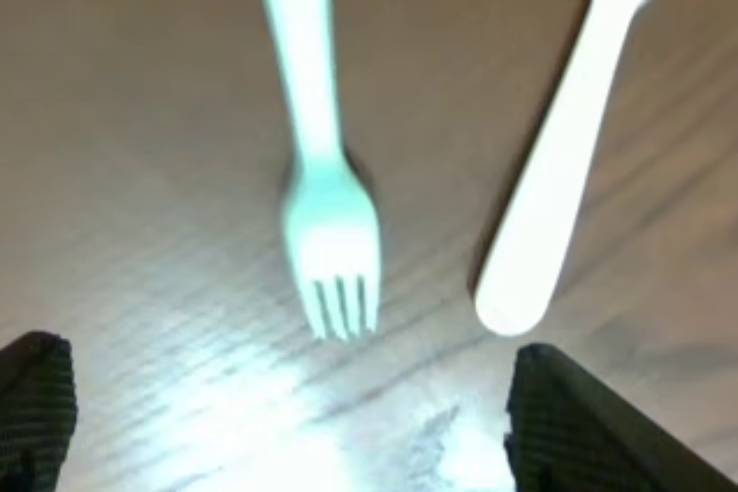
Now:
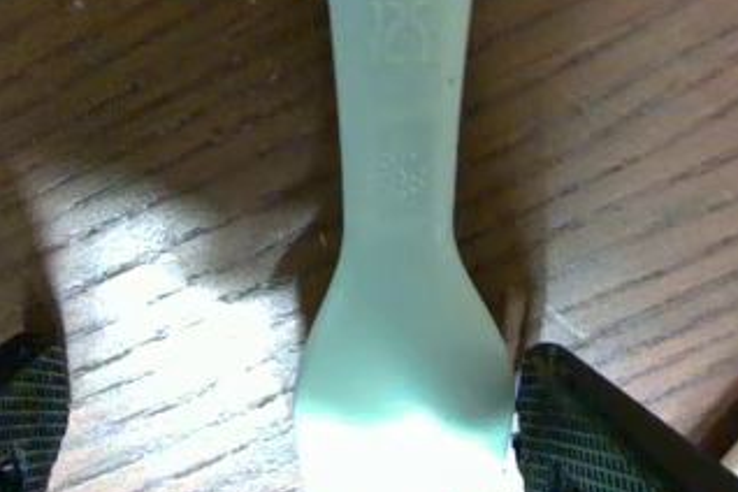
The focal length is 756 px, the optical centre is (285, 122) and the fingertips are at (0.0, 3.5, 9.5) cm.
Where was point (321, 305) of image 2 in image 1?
[290, 194]
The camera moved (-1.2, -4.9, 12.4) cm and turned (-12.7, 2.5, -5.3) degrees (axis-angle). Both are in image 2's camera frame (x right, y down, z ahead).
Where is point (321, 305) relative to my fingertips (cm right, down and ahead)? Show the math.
Same point in image 1: (290, 194)
Lens distortion: small
Corrected for the turn = (290, 194) rotated by (12.7, -2.5, 5.3) degrees = (258, 25)
Disparity in y = 25 - 305 = -280 px
Pixels from centre = 25 - 122 = -97 px
Depth = (focal length · move down - pixels from centre · move ahead) / disparity = (756 · (-4.9) - (-97) · 12.4) / (-280) = (-3704.4 - (-1202.8)) / (-280) = -2501.6 / (-280) = 8.9 cm
Right of the camera = (x - centre x) · depth / focal length = (321 - 285) · 8.9 / 756 = 0.4 cm
Down from the camera = (y - centre y) · depth / focal length = (305 - 122) · 8.9 / 756 = 2.2 cm
Offset = (right, down, depth) - fingertips = (0.4, 2.2, 8.9) - (0.0, 3.5, 9.5) = (0.4, -1.3, -0.6) cm
If I closed now, would that point be between the fingertips? maybe
